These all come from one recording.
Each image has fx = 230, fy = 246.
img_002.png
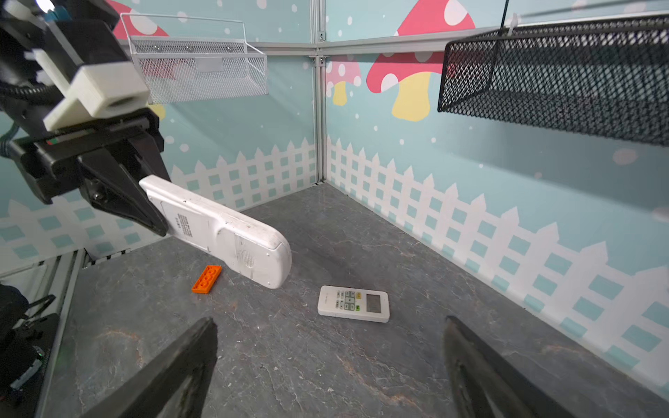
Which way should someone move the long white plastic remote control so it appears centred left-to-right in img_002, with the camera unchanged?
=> right
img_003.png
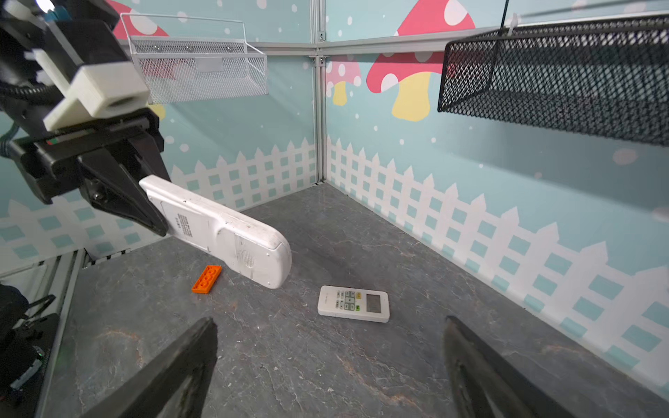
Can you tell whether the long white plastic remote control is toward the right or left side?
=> left
